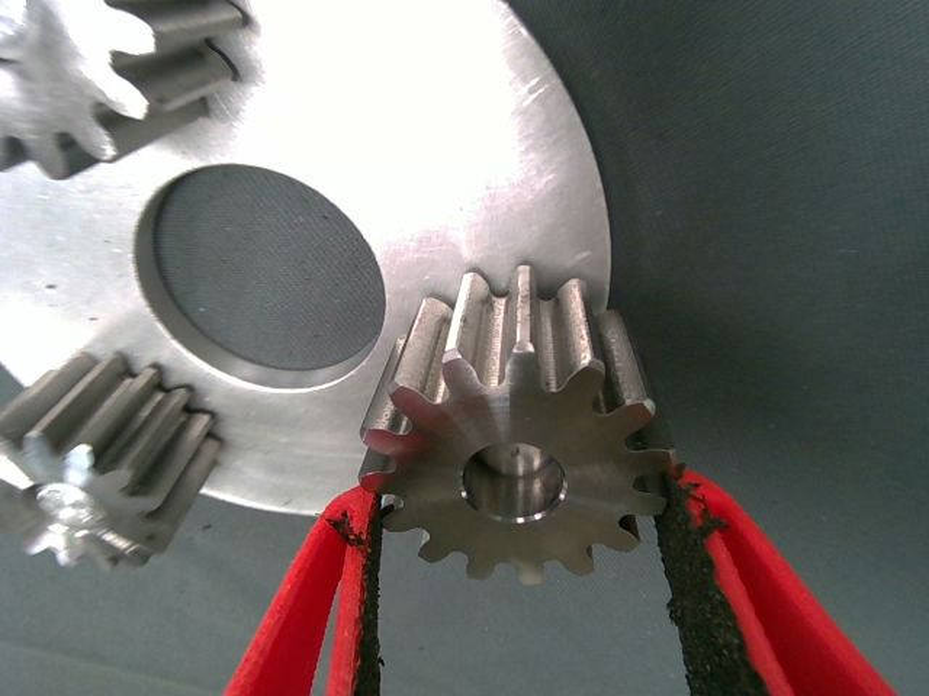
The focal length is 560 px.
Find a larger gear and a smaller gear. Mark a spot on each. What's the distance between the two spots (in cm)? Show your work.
Larger gear: at (508, 406), depth ~ 7.7 cm
Smaller gear: at (113, 456), depth ~ 10.5 cm
Offset across the image ~ 7.5 cm
Depth offset = 10.5 - 7.7 = 2.8 cm
Straight-line distance = sqrt(offset across the image**2 + depth offset**2) = sqrt(7.5**2 + 2.8**2) = 8.0 cm
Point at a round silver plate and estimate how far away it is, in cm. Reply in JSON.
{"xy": [424, 112], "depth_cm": 8.9}
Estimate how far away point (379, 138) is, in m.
0.09
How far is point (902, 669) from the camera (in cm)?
18.2
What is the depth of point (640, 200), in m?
0.10
